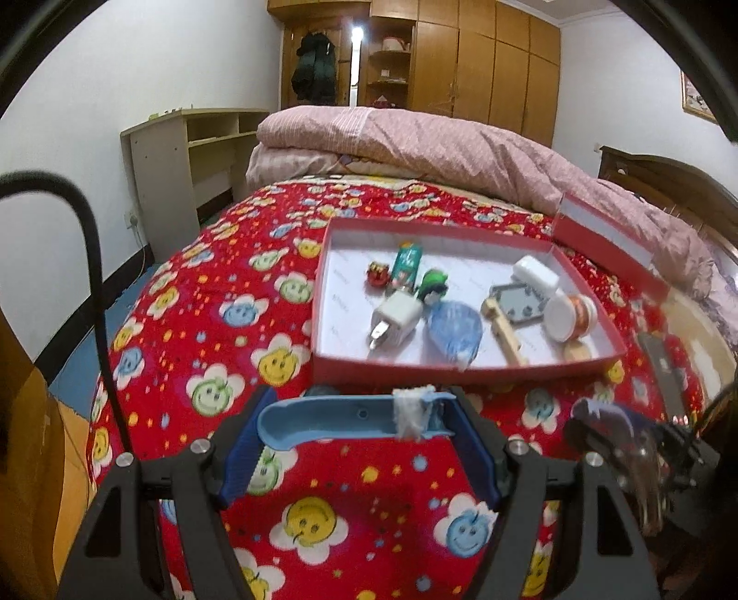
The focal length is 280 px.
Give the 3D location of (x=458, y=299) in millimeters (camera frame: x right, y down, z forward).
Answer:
(92, -15, 245)

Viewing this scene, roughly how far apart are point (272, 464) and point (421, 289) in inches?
6.69

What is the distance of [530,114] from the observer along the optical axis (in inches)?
77.26

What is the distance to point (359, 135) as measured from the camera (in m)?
0.642

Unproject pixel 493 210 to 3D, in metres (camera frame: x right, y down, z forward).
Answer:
(0.279, -0.215, 0.502)

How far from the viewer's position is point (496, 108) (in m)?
2.014

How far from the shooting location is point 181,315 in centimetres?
20.6

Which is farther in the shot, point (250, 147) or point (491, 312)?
point (250, 147)

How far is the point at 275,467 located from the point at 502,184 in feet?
2.692

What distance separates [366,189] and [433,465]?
501 millimetres

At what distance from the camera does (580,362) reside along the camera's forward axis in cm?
16.3

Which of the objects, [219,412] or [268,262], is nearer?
[219,412]

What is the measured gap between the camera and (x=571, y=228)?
37.7 centimetres

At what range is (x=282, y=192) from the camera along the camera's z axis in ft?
1.636

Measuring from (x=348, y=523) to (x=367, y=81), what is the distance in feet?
11.550

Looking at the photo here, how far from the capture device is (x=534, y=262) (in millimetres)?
269

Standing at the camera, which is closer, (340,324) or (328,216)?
(340,324)
